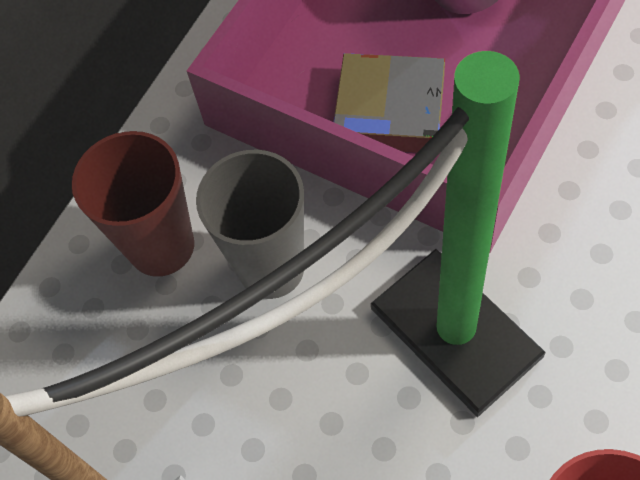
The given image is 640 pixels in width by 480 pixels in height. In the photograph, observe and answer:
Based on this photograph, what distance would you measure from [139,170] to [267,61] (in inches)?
6.95

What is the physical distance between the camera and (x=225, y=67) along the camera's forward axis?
77.0 centimetres

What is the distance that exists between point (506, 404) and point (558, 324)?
0.073 m

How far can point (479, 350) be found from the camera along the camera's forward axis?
67.7 cm

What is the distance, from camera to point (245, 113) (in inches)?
29.27

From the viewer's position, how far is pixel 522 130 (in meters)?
0.770

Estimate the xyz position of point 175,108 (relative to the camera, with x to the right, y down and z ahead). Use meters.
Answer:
(-0.122, -0.111, 0.812)

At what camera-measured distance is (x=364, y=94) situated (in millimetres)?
768

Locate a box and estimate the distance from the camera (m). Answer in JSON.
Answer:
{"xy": [391, 98], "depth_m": 0.764}

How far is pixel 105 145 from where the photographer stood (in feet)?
2.217

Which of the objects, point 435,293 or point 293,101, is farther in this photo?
point 293,101

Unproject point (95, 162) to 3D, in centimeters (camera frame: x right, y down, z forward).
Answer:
(-15.9, -5.5, 67.9)

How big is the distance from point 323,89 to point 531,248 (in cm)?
22.0

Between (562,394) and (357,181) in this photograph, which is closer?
(562,394)

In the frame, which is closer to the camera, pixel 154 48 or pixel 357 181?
pixel 357 181

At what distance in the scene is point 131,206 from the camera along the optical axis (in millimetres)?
736

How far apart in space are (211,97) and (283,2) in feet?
0.407

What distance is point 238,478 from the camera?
0.666 m
